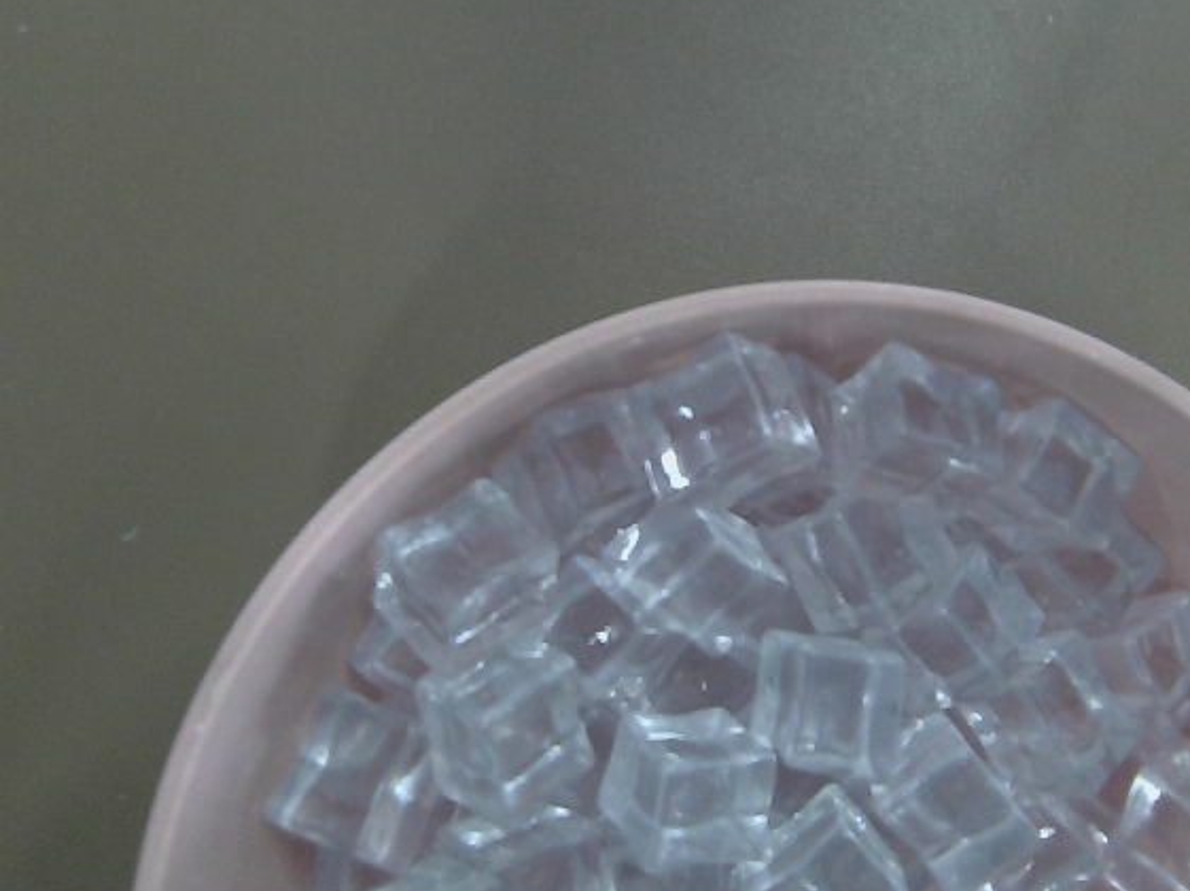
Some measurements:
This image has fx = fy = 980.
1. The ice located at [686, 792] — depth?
About 0.165 m.
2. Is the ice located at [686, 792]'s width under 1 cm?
no
